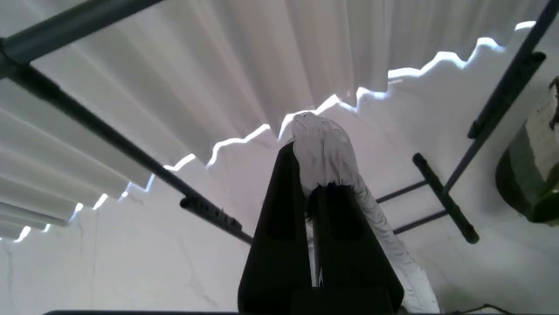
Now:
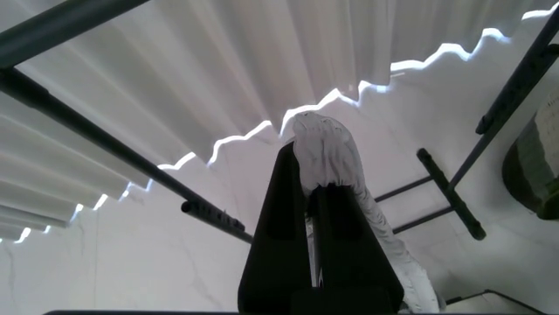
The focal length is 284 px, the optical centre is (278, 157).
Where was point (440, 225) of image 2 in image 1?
[434, 228]
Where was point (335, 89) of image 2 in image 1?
[334, 95]
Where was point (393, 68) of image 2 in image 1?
[390, 75]
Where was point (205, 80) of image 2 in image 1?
[206, 83]
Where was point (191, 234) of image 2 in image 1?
[189, 235]
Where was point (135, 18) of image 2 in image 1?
[140, 22]
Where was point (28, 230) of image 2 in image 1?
[28, 229]
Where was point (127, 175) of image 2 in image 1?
[128, 175]
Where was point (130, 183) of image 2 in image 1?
[130, 183]
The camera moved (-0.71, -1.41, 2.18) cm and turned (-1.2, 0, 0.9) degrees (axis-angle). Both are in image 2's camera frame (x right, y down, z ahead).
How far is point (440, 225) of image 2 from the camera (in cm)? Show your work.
In image 1: (434, 228)
Lens distortion: small
With the camera's turn undone = (434, 228) rotated by (1.2, 0, -0.9) degrees = (434, 219)
Disparity in x = 434 - 440 = -6 px, too small to triangulate
Depth by eye ≈ 109.3 cm
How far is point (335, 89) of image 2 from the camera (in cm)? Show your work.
In image 1: (334, 95)
Lens distortion: small
With the camera's turn undone = (334, 95) rotated by (1.2, 0, -0.9) degrees = (333, 88)
Disparity in x = 333 - 335 = -2 px, too small to triangulate
Depth by eye ≈ 143.6 cm
